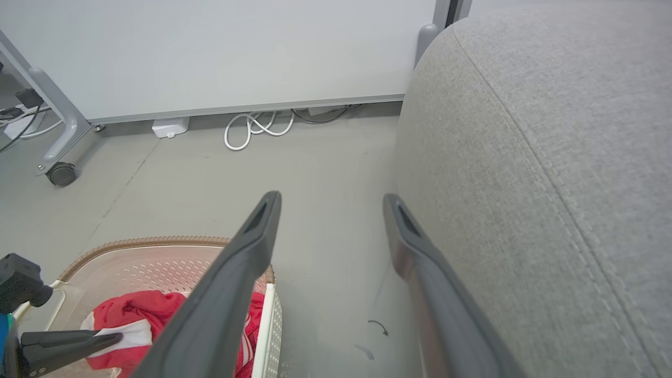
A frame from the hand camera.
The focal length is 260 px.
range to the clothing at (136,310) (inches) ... 12
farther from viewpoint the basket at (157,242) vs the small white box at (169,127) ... small white box
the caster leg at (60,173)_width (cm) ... 7
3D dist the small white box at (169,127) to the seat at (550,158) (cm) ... 87
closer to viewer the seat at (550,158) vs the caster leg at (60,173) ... seat
